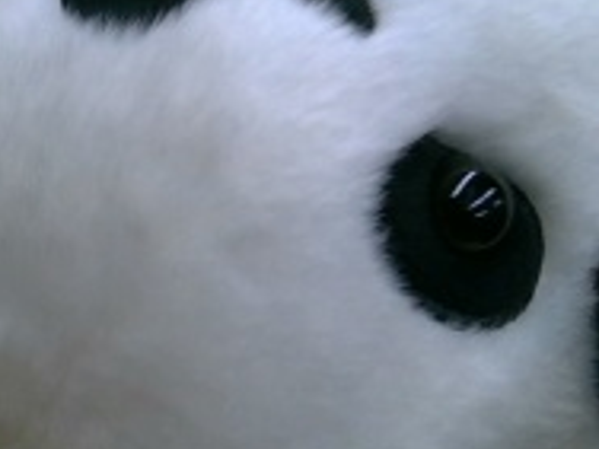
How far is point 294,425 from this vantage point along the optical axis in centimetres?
9.1

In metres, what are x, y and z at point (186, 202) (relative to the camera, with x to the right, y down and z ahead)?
(-0.015, -0.003, 0.090)

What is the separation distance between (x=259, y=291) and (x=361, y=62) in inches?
1.32

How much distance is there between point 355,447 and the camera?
0.093 metres

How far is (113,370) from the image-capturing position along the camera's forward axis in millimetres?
92

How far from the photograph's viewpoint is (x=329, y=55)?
0.095 metres

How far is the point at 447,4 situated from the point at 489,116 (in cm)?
1.6

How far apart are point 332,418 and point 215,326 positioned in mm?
19

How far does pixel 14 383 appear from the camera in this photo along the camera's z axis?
0.097 m

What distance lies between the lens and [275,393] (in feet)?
0.298

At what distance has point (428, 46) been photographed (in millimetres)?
99

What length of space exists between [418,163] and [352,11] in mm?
23

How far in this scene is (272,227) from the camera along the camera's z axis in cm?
9.1

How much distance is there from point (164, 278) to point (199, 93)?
2.5cm

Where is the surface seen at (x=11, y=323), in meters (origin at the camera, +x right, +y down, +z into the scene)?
(-0.042, 0.015, 0.096)

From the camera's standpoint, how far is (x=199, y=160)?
9.1 centimetres

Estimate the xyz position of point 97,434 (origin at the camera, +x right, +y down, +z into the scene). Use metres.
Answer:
(-0.029, 0.030, 0.094)

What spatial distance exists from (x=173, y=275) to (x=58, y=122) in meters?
0.028
